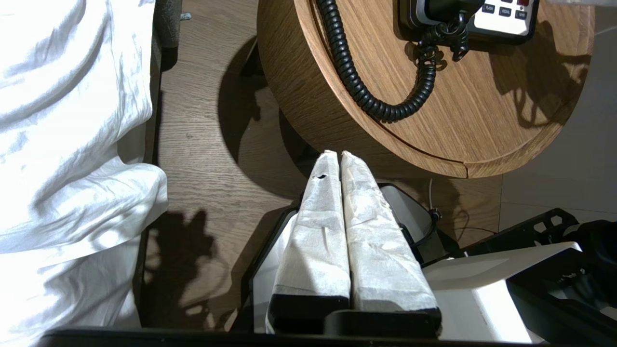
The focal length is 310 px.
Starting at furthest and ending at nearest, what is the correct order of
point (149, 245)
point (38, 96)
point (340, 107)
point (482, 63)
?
point (149, 245) > point (482, 63) > point (340, 107) > point (38, 96)

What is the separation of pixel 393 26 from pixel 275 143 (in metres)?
0.624

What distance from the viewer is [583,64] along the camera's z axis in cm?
39.1

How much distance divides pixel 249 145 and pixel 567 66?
69.3 cm

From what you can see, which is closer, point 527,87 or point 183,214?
point 527,87

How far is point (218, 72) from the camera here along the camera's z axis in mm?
838

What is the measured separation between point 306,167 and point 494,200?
0.749m

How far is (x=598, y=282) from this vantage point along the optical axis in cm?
27.0

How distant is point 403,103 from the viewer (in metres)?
0.299

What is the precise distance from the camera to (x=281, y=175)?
90.8cm

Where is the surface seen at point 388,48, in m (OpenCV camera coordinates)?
(0.078, -0.126, 0.304)

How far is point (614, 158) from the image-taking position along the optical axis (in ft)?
2.787

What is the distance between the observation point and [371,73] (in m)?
0.299

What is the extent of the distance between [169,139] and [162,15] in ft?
1.142

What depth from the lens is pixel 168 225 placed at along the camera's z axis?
81.0 centimetres

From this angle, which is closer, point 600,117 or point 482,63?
point 482,63

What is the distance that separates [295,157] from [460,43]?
663 millimetres

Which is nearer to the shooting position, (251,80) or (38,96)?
(38,96)

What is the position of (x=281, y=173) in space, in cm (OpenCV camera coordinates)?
(-8.1, -0.9, 90.8)

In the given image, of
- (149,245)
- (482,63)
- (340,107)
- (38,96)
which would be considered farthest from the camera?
(149,245)

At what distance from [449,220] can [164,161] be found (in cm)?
93.1

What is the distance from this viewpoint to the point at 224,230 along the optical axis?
86.1cm

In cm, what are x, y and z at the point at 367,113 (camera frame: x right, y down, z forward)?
(5.4, -5.9, 29.2)
